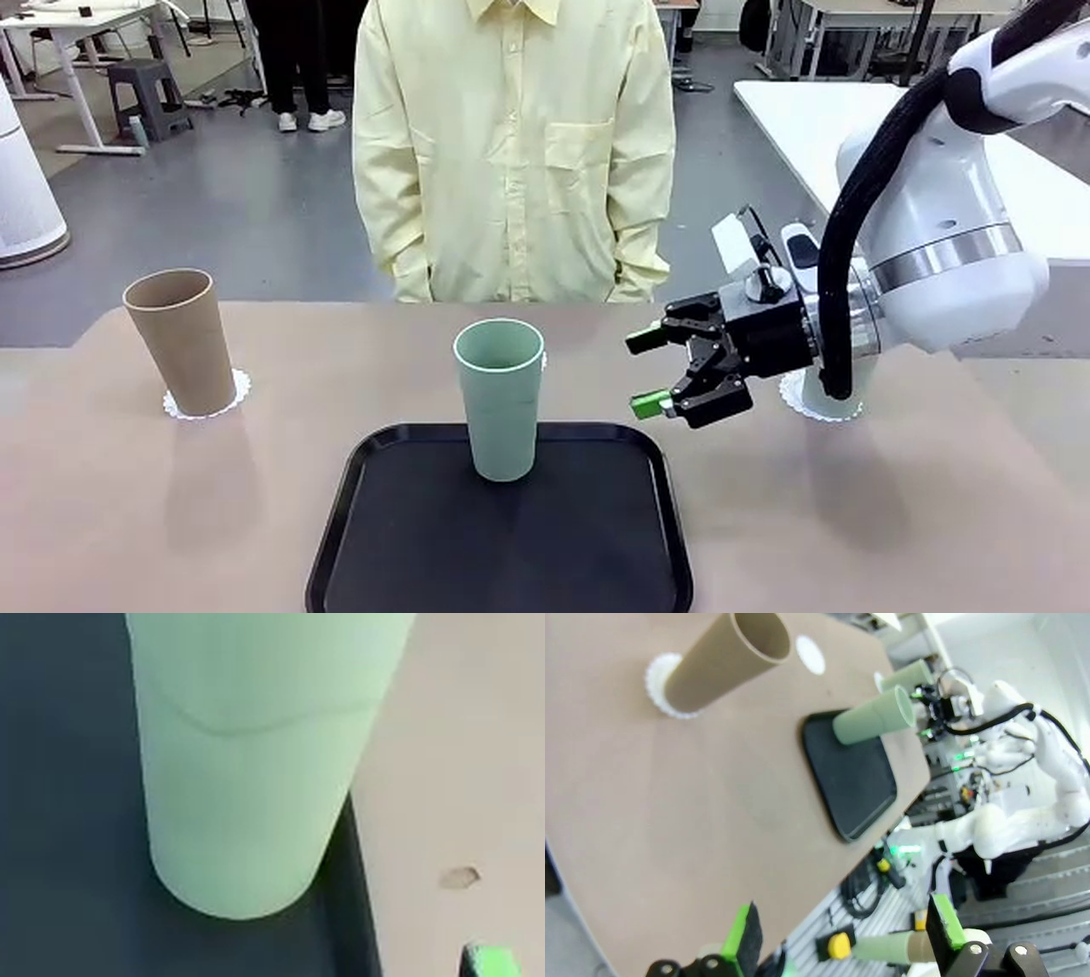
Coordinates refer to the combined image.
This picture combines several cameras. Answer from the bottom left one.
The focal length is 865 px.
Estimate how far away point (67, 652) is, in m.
0.41
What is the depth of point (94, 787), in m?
0.35
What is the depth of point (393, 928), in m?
0.31
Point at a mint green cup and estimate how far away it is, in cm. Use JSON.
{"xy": [274, 666], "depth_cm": 20.8}
